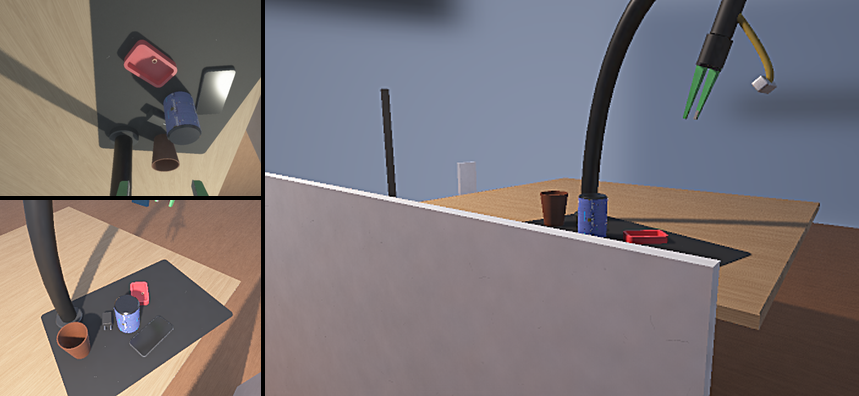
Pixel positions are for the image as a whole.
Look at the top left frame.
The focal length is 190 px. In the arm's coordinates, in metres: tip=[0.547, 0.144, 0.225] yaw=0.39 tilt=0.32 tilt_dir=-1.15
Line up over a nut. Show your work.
Nut: at (154, 61)
Where the gripper would land: (147, 13)
Error right in the picture: about 0.013 m
Error up in the picture: about -0.091 m
Picture right, in the arm's axes = (cos(yaw), sin(yaw)) = (cos(0.39), sin(0.39)) = (0.925, 0.380)
Picture up, in the arm's axes = (-sin(yaw), cos(yaw)) = (-0.380, 0.925)
Move = error right * picture right + error up * picture up = 0.013 * (0.925, 0.380) + (-0.091) * (-0.380, 0.925) = (0.047, -0.079) m
Goal = tip + move = (0.547, 0.144) + (0.047, -0.079) = (0.594, 0.065) m
Length of the move = sqrt(0.047^2 + (-0.079)^2) = 0.092 m
Lined up to begin with (within 0.02 m)? 0.092 >= 0.02, so no
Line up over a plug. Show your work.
Plug: at (156, 117)
Where the gripper would land: (147, 13)
Error right in the picture: about 0.020 m
Error up in the picture: about -0.243 m
Picture right, in the arm's axes = (cos(yaw), sin(yaw)) = (cos(0.39), sin(0.39)) = (0.925, 0.380)
Picture up, in the arm's axes = (-sin(yaw), cos(yaw)) = (-0.380, 0.925)
Move = error right * picture right + error up * picture up = 0.020 * (0.925, 0.380) + (-0.243) * (-0.380, 0.925) = (0.111, -0.217) m
Goal = tip + move = (0.547, 0.144) + (0.111, -0.217) = (0.658, -0.073) m
Length of the move = sqrt(0.111^2 + (-0.217)^2) = 0.244 m
Lined up to begin with (within 0.02 m)? 0.244 >= 0.02, so no
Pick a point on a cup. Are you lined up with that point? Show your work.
Cup: at (163, 153)
Where the gripper would land: (147, 13)
Error right in the picture: about 0.041 m
Error up in the picture: about -0.340 m
Picture right, in the arm's axes = (cos(yaw), sin(yaw)) = (cos(0.39), sin(0.39)) = (0.925, 0.380)
Picture up, in the arm's axes = (-sin(yaw), cos(yaw)) = (-0.380, 0.925)
Move = error right * picture right + error up * picture up = 0.041 * (0.925, 0.380) + (-0.340) * (-0.380, 0.925) = (0.167, -0.299) m
Goal = tip + move = (0.547, 0.144) + (0.167, -0.299) = (0.714, -0.155) m
Length of the move = sqrt(0.167^2 + (-0.299)^2) = 0.342 m
Lined up (within 0.02 m)? 0.342 >= 0.02, so no
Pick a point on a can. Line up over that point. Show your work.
Can: at (181, 119)
Where the gripper would land: (147, 13)
Error right in the picture: about 0.068 m
Error up in the picture: about -0.175 m
Picture right, in the arm's axes = (cos(yaw), sin(yaw)) = (cos(0.39), sin(0.39)) = (0.925, 0.380)
Picture up, in the arm's axes = (-sin(yaw), cos(yaw)) = (-0.380, 0.925)
Move = error right * picture right + error up * picture up = 0.068 * (0.925, 0.380) + (-0.175) * (-0.380, 0.925) = (0.129, -0.136) m
Goal = tip + move = (0.547, 0.144) + (0.129, -0.136) = (0.676, 0.008) m
Length of the move = sqrt(0.129^2 + (-0.136)^2) = 0.187 m
Lined up to begin with (within 0.02 m)? 0.187 >= 0.02, so no
